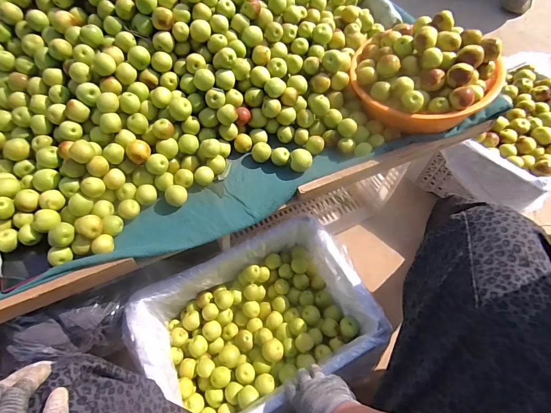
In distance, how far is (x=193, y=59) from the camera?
0.595 metres

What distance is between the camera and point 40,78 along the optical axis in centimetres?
57.5

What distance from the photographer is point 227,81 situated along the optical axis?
600 mm

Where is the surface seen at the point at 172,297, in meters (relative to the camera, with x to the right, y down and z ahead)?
(-0.209, 0.181, 0.668)

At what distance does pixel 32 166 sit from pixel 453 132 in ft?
2.627

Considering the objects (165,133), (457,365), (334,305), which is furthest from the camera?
(334,305)

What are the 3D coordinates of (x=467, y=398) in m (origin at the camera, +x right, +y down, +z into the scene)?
(0.227, 0.227, 0.432)

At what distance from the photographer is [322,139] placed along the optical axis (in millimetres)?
652

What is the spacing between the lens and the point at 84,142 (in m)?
0.528

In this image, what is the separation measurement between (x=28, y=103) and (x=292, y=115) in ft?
1.597

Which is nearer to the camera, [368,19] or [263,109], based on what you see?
[263,109]

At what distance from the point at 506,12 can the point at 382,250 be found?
5.600 feet

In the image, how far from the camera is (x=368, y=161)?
63.6 centimetres

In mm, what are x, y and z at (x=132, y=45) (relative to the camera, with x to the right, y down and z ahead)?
(-264, -298, 584)

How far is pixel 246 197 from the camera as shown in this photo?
614 millimetres

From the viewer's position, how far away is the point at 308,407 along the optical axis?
486 millimetres

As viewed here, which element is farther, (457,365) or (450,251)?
(450,251)

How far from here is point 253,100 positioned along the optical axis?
63.9cm

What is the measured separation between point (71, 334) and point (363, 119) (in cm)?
68.9

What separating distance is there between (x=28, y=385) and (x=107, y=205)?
1.014 feet

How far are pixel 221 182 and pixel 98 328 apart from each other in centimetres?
34.3

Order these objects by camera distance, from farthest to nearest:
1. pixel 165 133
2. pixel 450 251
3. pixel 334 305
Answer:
pixel 334 305 → pixel 165 133 → pixel 450 251
